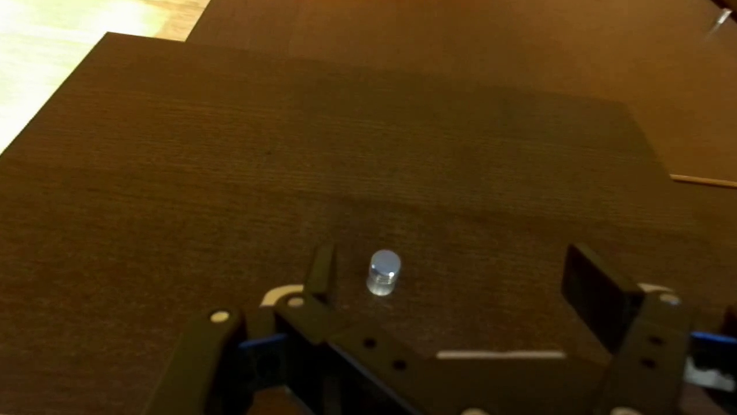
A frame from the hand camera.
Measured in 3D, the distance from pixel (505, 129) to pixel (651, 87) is 22 cm.
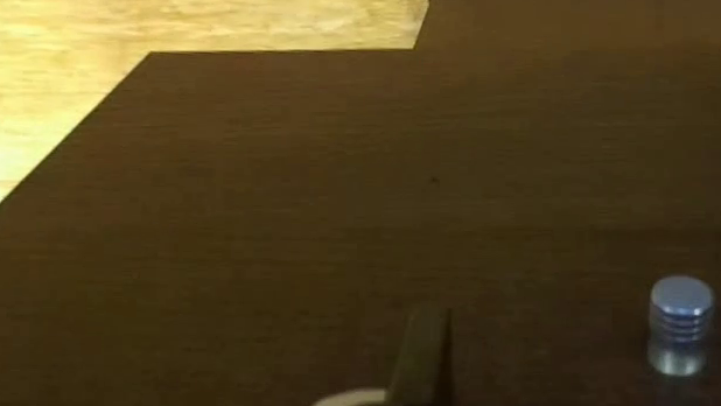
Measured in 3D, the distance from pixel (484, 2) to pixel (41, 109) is 64 cm.
